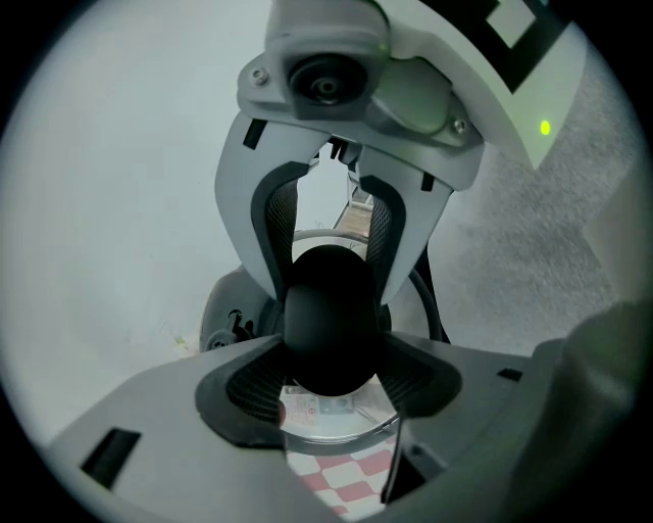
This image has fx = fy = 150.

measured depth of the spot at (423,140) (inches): 2.2
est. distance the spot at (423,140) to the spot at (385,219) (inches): 2.0
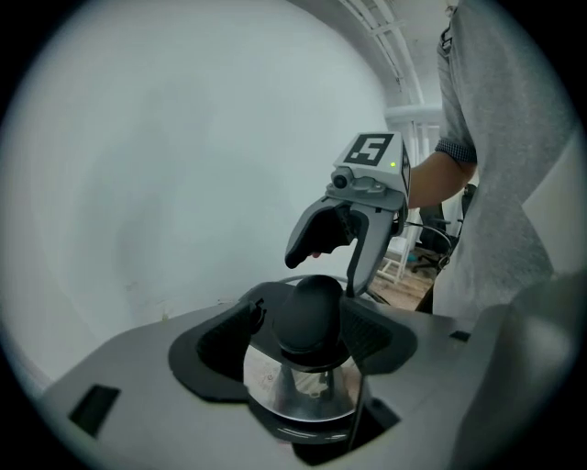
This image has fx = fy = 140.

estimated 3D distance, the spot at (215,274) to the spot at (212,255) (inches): 2.9
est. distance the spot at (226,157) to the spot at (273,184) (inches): 8.3
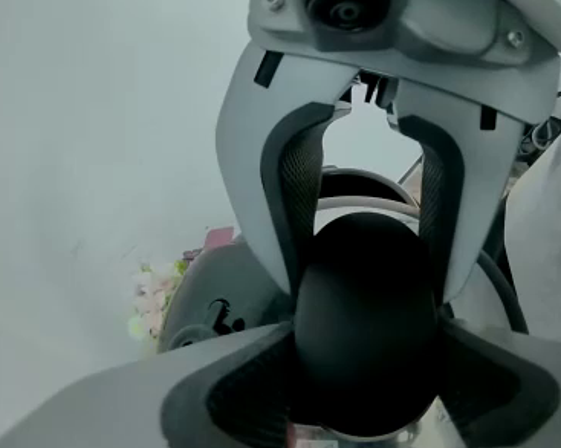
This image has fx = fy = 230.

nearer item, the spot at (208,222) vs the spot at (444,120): spot at (444,120)
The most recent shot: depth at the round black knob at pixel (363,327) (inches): 3.0
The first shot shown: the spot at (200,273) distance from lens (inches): 16.6
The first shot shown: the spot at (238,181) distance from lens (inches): 2.8
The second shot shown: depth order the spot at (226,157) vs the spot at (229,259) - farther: spot at (229,259)
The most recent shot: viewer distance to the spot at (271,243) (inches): 4.6
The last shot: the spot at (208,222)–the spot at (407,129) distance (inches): 25.2
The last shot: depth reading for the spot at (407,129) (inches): 3.1
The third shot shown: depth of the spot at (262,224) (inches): 4.5
